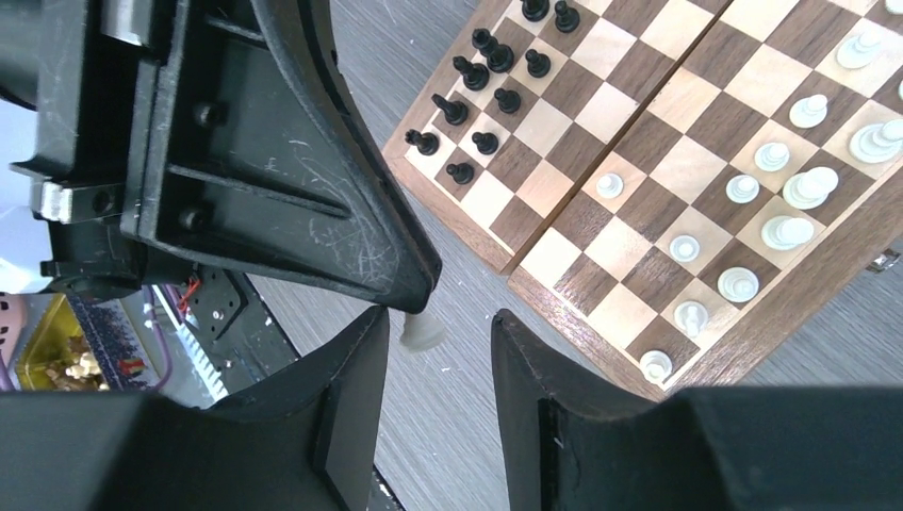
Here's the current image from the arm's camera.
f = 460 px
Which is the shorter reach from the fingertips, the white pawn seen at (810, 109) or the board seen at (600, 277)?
the board

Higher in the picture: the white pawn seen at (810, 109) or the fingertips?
the white pawn seen at (810, 109)

